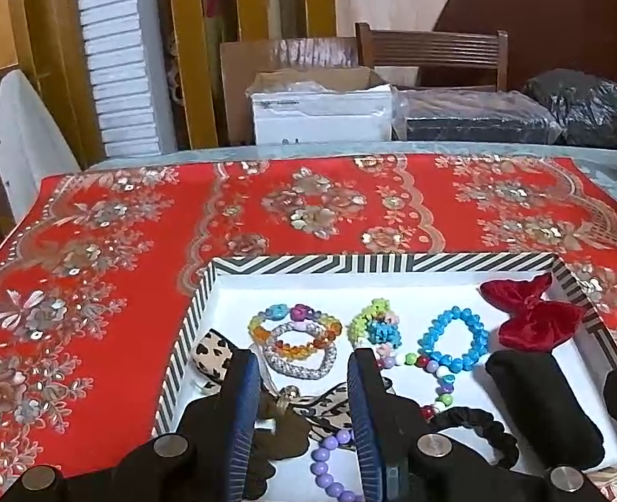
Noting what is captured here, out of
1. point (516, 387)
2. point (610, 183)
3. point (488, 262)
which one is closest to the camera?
point (516, 387)

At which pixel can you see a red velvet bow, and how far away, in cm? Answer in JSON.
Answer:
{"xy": [531, 316], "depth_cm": 33.3}

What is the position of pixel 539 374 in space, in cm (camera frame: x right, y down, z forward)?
(15.5, 8.3, 25.9)

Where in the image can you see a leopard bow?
[219, 352]

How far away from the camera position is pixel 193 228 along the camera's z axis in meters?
0.51

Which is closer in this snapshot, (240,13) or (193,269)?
(193,269)

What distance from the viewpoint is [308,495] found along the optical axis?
0.24m

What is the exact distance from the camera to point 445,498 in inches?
2.49

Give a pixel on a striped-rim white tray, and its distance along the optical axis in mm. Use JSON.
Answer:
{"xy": [377, 264], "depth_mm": 389}

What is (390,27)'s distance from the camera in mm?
1135

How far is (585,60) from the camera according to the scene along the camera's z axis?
1.05 metres

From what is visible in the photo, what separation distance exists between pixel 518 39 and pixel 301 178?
2.980 ft

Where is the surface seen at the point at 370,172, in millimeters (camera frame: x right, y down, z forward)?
(89, -112, 620)

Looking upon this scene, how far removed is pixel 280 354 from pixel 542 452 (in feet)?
0.67

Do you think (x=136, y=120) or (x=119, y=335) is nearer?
(x=119, y=335)

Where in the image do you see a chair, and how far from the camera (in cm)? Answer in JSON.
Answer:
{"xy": [434, 54], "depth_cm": 96.6}

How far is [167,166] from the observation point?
2.081 feet

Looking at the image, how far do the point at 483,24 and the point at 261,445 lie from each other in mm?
1223

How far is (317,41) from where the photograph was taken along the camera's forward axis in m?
1.01

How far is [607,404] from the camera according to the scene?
4.47 inches

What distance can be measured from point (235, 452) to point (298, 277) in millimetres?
313
